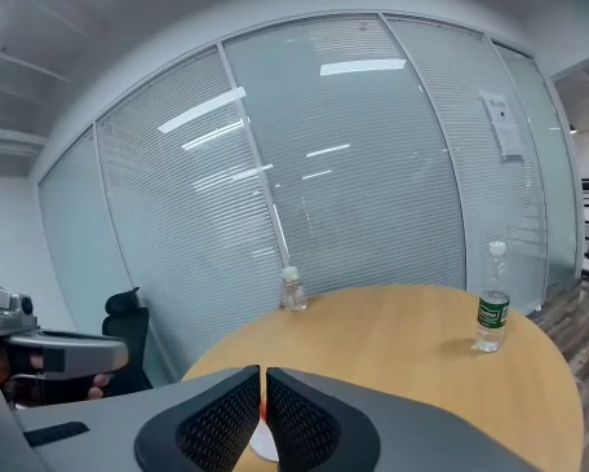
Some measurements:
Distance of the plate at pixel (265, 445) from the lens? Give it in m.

0.202

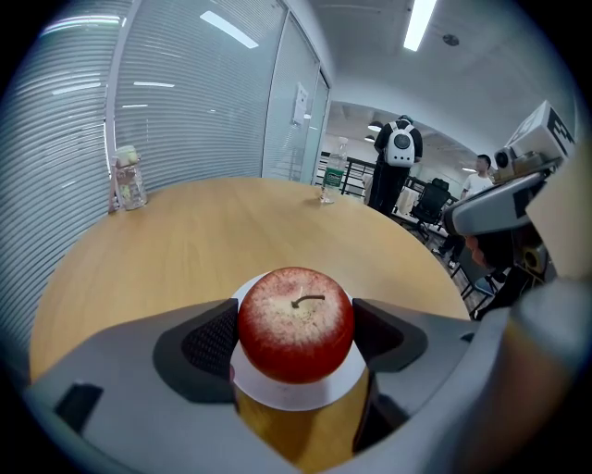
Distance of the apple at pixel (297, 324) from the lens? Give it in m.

0.073

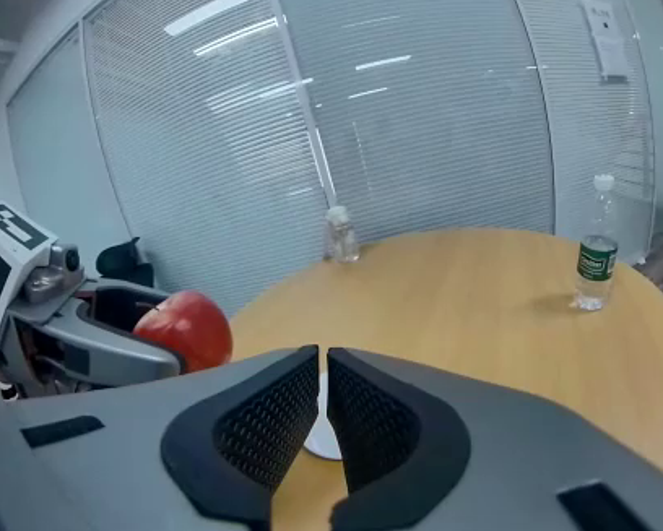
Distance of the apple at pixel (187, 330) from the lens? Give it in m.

0.152

